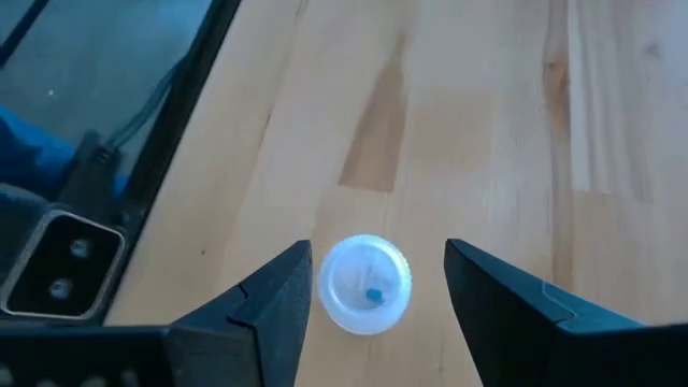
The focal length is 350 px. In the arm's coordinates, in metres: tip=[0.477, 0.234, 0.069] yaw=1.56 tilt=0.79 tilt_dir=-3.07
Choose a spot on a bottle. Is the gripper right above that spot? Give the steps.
Bottle: pixel (366, 284)
Spot straight below the gripper: (385, 288)
Offset right in the picture ≈ -0.010 m
Offset up in the picture ≈ 0.003 m
Picture right, in the arm's axes = (cos(yaw), sin(yaw)) = (cos(1.56), sin(1.56)) = (0.011, 1.000)
Picture up, in the arm's axes = (-sin(yaw), cos(yaw)) = (-1.000, 0.011)
Move = offset right * picture right + offset up * picture up = -0.010 * (0.011, 1.000) + 0.003 * (-1.000, 0.011) = (-0.003, -0.010) m
New position = tip + move = (0.477, 0.234) + (-0.003, -0.010) = (0.474, 0.224) m
Length of the move = sqrt((-0.003)^2 + (-0.010)^2) = 0.010 m
Lined up (within 0.02 m)? 0.010 < 0.02, so yes
